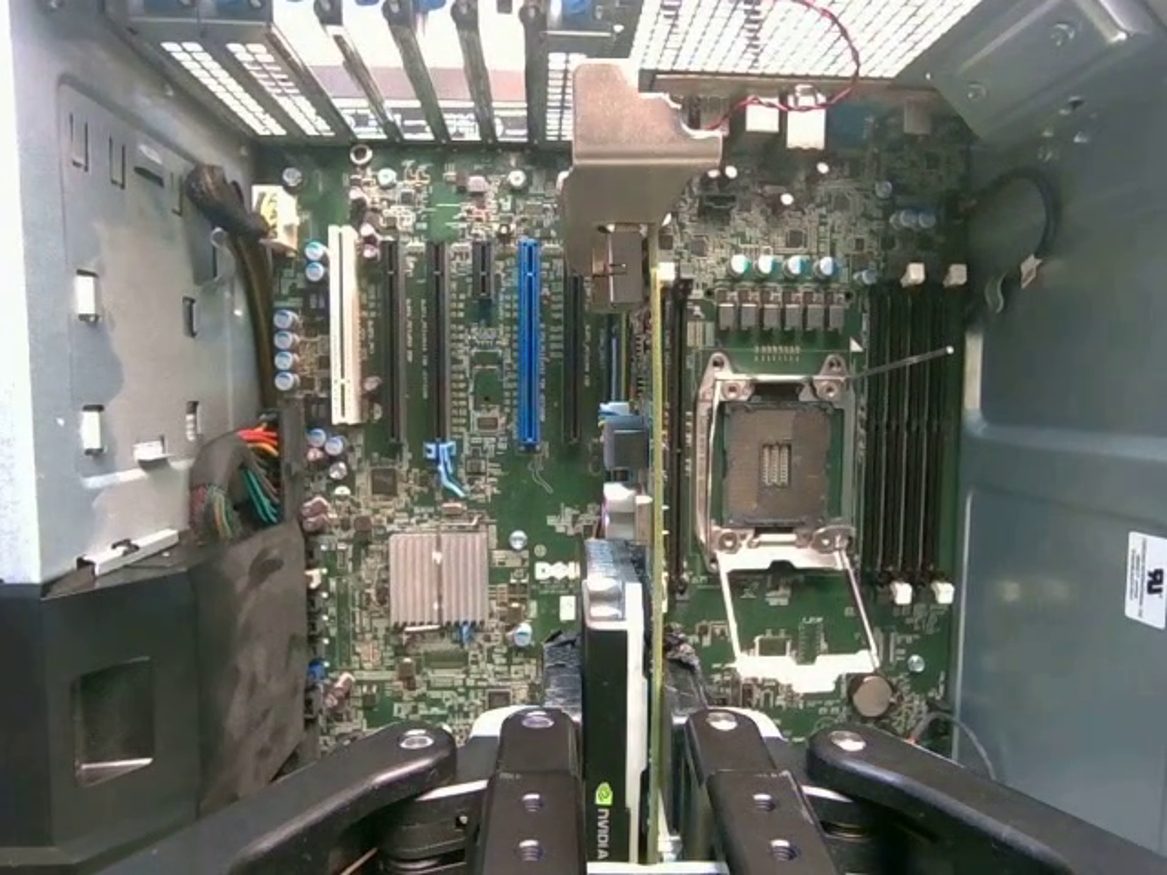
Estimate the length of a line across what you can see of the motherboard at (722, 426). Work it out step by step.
True span: about 30.5 cm
Edges: (308, 448), (958, 414)
Span in the image = sqrt((958 - 308)^2 + (448 - 414)^2) = 651 px
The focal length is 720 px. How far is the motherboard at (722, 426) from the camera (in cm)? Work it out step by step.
Depth = focal length * true span / span in the image = 720 * 30.5 / 651 = 33.7 cm
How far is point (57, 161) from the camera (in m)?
0.192
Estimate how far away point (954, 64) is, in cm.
26.6
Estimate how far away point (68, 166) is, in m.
0.196
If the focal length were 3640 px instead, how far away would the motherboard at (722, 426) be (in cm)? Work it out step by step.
Depth = focal length * true span / span in the image = 3640 * 30.5 / 651 = 170.5 cm
